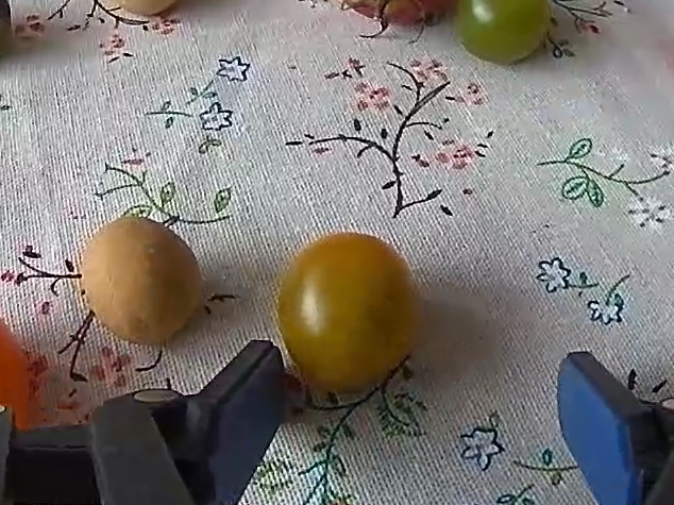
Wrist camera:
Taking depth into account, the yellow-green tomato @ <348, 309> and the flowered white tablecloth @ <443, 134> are 7 centimetres apart.
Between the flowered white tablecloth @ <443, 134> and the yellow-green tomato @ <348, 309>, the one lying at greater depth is the flowered white tablecloth.
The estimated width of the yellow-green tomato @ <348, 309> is 3 centimetres.
